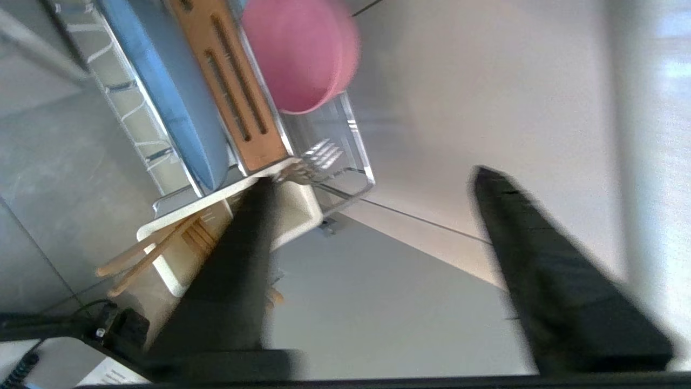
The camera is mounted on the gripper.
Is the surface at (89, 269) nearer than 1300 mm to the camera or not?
yes

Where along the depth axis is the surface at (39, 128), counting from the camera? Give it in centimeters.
Approximately 65.6 cm.

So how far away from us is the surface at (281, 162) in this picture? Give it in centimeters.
Maybe 35.7 cm.

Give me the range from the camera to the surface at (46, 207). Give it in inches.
Roughly 27.3 in.

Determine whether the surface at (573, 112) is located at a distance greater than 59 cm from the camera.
no

